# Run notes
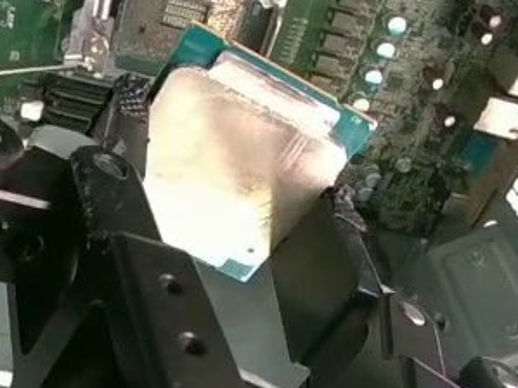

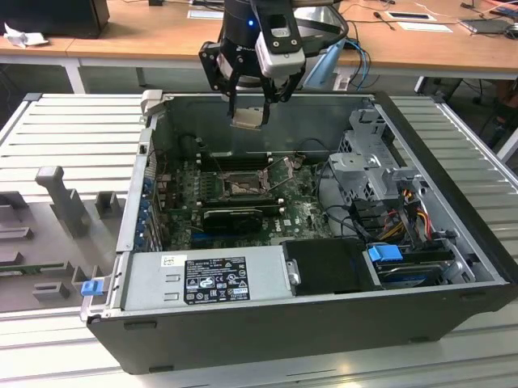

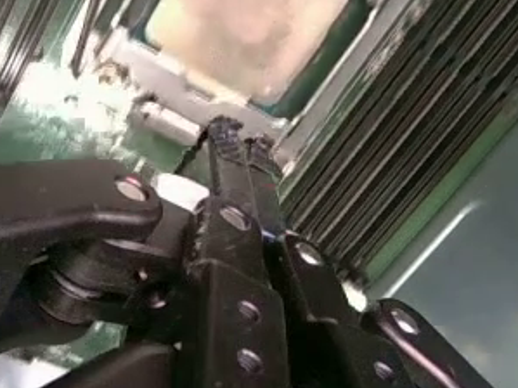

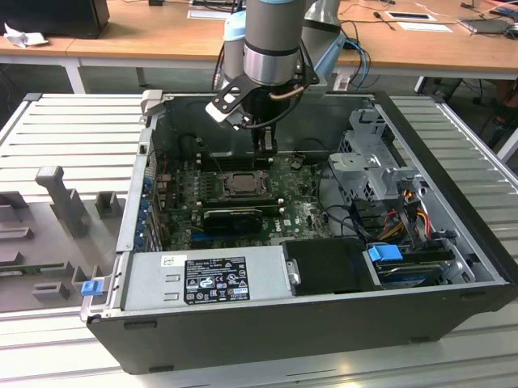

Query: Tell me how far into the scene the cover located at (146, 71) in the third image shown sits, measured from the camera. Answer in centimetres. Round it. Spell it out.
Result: Nineteen centimetres
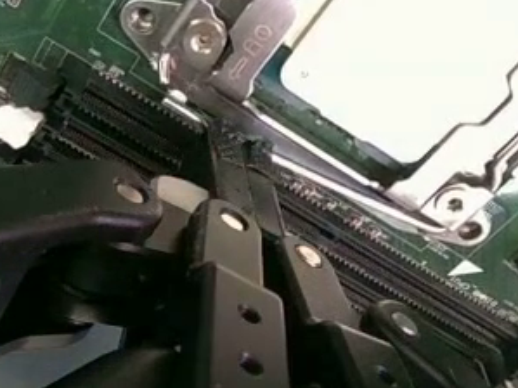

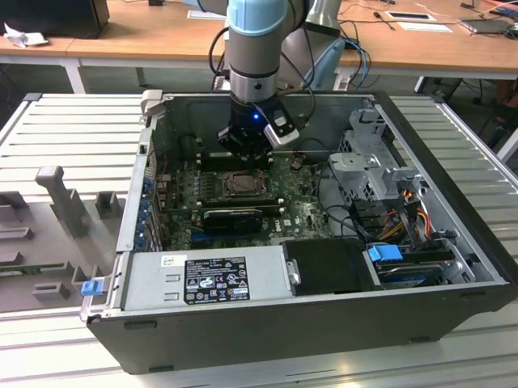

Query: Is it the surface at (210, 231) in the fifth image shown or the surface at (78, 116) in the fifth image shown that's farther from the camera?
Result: The surface at (78, 116) in the fifth image shown
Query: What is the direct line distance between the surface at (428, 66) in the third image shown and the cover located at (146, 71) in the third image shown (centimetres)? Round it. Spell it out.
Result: Eight centimetres
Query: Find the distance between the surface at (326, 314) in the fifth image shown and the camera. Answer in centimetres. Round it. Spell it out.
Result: Eleven centimetres
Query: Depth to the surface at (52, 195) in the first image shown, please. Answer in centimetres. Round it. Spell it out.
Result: Eleven centimetres
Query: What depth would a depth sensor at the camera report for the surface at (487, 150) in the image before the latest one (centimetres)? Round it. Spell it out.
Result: Sixteen centimetres
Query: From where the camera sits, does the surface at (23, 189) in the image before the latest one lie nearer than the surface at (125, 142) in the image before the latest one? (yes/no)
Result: Yes
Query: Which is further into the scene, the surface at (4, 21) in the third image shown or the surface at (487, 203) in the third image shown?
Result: The surface at (487, 203) in the third image shown
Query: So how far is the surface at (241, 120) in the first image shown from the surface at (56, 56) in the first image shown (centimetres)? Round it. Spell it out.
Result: Twenty centimetres
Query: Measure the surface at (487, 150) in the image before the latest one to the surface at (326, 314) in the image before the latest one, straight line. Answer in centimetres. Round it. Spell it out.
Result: Seven centimetres
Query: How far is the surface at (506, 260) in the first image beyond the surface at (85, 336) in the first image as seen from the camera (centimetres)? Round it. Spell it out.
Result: Twenty-two centimetres
